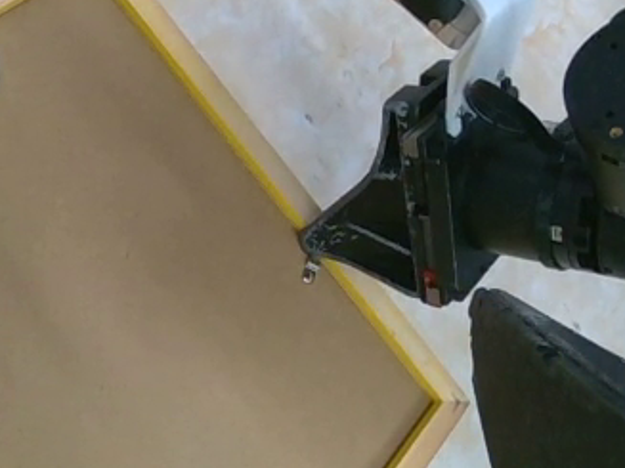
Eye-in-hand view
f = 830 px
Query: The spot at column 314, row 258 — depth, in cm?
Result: The spot at column 314, row 258 is at a depth of 46.0 centimetres.
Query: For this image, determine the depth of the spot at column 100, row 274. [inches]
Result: Looking through the camera, the spot at column 100, row 274 is about 15.4 inches away.
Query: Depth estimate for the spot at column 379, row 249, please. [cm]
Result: Seen from the camera, the spot at column 379, row 249 lies at a depth of 41.9 centimetres.
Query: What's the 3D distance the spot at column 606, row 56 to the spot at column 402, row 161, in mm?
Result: The spot at column 402, row 161 lies at a distance from the spot at column 606, row 56 of about 98 millimetres.
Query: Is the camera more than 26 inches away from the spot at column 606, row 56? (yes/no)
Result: No.
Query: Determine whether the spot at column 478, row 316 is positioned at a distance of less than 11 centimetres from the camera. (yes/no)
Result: No.
